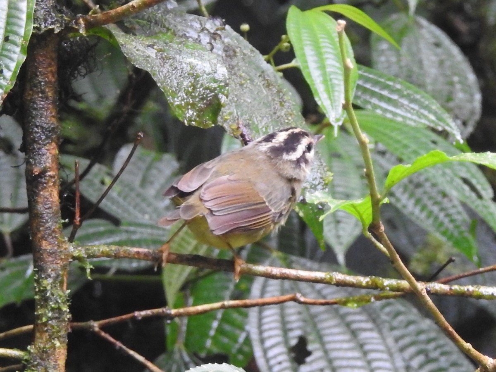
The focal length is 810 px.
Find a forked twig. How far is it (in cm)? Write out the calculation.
Position in the image: (106, 190)
Edges: (69, 240), (142, 133)
Size in the image = √((142 − 69)² + (240 − 133)²) = 130 px
Actual size ≈ 6.7 cm
Distance from the camera = focal length × actual size / size in the image = 810 × 6.7 / 130 = 41.7 cm
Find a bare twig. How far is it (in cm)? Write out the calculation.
Position in the image: (230, 304)
Edges: (71, 327), (396, 294)
Size in the image = √((396 − 71)² + (327 − 294)²) = 327 px
Actual size ≈ 17.7 cm
Distance from the camera = focal length × actual size / size in the image = 810 × 17.7 / 327 = 43.8 cm
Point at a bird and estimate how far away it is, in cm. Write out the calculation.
Position in the image: (242, 190)
Edges: (160, 247), (321, 137)
Size in the image = √((321 − 160)² + (247 − 137)²) = 195 px
Actual size ≈ 12.7 cm
Distance from the camera = focal length × actual size / size in the image = 810 × 12.7 / 195 = 52.8 cm
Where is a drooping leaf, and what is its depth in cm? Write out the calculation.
Position in the image: (209, 72)
Edges: (126, 21), (301, 125)
Size in the image = √((301 − 126)² + (125 − 21)²) = 204 px
Actual size ≈ 11.4 cm
Distance from the camera = focal length × actual size / size in the image = 810 × 11.4 / 204 = 45.3 cm
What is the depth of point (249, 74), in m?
0.466
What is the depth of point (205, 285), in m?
0.623
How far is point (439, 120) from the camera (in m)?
0.514
